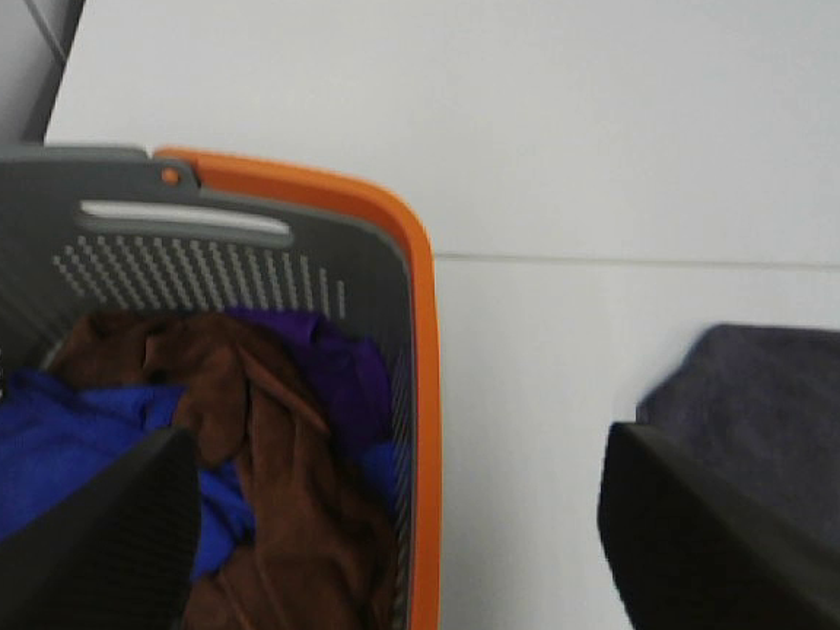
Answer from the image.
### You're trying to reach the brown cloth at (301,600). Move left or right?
left

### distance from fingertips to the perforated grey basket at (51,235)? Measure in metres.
0.338 metres

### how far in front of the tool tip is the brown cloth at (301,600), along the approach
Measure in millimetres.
177 millimetres

